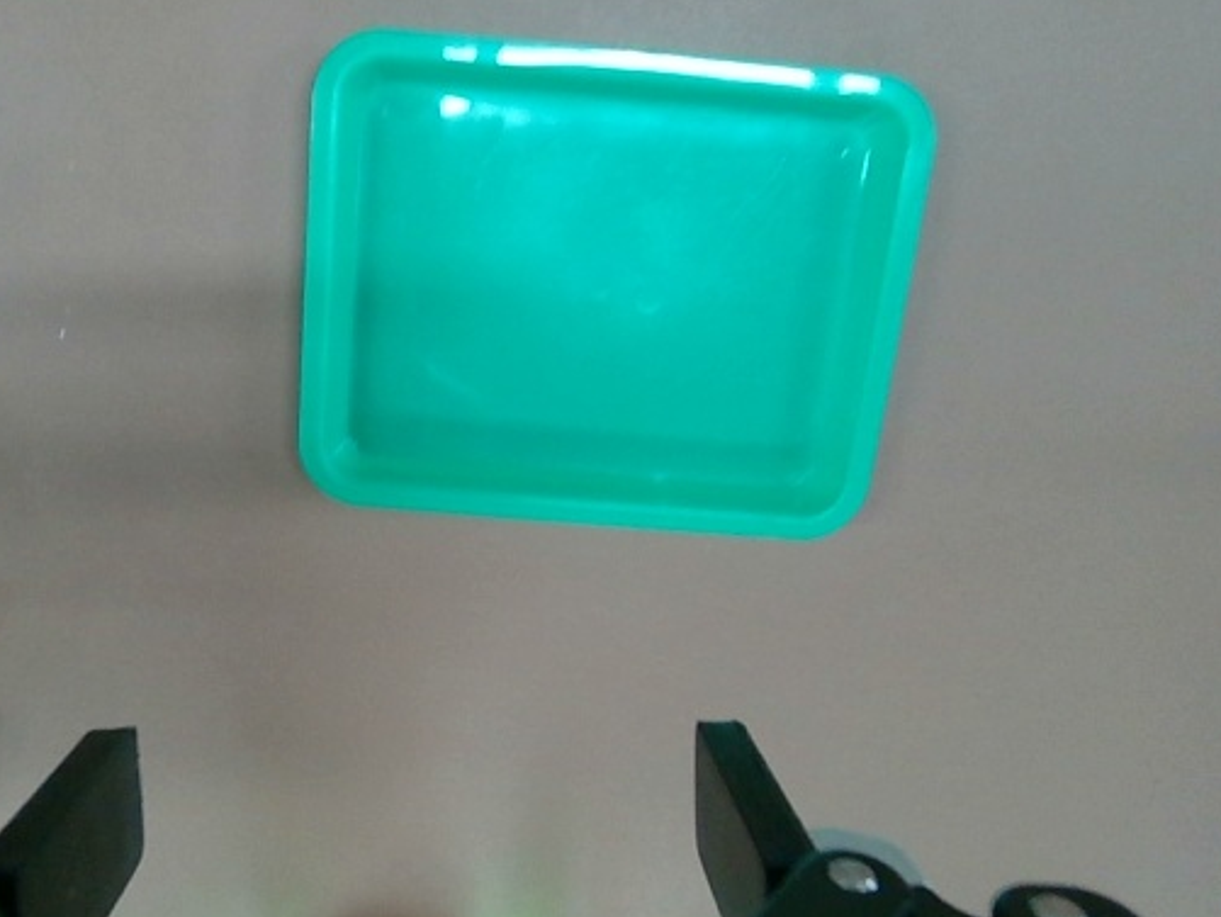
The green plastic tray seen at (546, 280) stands 2.5 centimetres high.
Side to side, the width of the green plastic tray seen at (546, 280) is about 33.4 centimetres.
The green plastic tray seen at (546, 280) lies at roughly 54.3 centimetres from the camera.
